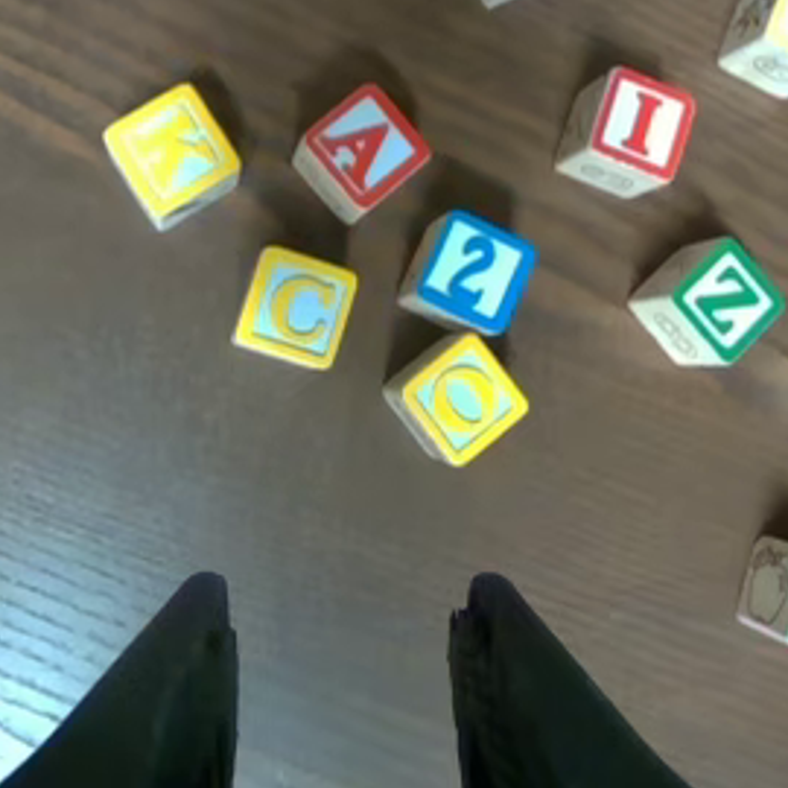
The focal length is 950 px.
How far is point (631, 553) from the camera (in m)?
0.32
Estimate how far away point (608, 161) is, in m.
0.30
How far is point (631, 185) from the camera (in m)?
0.31
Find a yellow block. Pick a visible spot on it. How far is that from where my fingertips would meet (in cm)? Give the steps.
Where the fingertips would meet: at (326, 628), depth ≈ 9.5 cm
Yellow block: at (293, 316), depth ≈ 27.6 cm
Forward = object depth − fingertip depth = 27.6 − 9.5 = 18.1 cm
Right of the fingertips ≈ -1.1 cm
Down from the fingertips ≈ -2.7 cm
Straight-line distance = √(forward² + right² + down²) = √(18.1² + (-1.1)² + (-2.7)²) = 18.3 cm
